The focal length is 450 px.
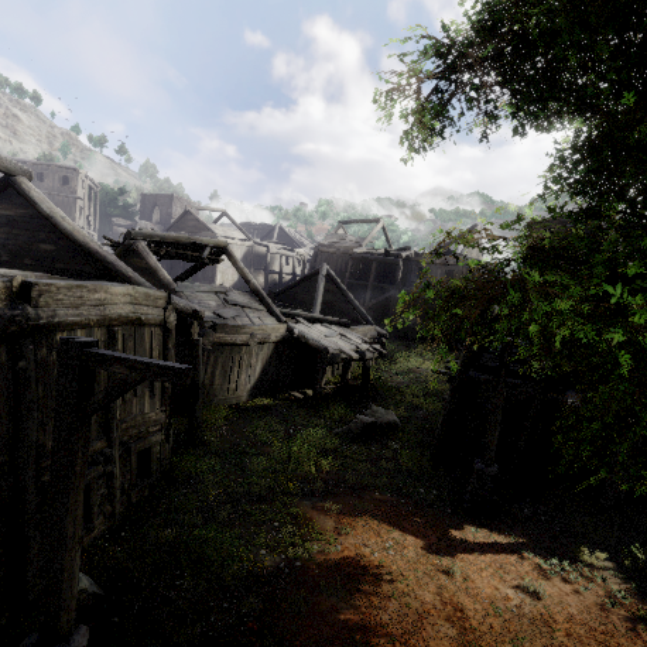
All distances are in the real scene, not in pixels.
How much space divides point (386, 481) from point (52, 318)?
32.5 ft

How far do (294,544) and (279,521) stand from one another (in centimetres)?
86

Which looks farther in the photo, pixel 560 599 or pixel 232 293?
pixel 232 293

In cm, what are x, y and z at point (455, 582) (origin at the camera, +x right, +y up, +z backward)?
(266, -524, -915)

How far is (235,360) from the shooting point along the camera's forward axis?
1790cm

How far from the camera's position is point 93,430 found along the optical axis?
28.1 feet

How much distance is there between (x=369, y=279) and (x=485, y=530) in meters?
29.6

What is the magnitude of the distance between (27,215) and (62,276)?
6.26ft

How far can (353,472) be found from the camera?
534 inches

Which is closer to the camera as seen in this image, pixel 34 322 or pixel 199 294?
pixel 34 322

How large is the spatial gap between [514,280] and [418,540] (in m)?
8.39

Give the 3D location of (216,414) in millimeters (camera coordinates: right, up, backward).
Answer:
(-3902, -3327, -16210)

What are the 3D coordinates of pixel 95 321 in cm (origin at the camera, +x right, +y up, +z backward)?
(-424, 4, -819)

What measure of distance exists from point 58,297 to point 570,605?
11076 mm

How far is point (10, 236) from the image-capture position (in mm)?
11431

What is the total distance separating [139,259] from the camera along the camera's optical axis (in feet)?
60.1

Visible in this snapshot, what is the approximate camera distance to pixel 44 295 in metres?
6.98

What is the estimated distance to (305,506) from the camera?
11.2 m

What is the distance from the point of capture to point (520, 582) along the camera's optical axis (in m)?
9.49

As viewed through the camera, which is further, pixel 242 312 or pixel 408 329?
pixel 408 329

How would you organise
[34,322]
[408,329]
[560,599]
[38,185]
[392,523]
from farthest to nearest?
[38,185], [408,329], [392,523], [560,599], [34,322]

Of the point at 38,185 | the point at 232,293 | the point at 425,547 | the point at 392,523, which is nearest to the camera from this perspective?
the point at 425,547

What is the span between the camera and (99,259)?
10.9m
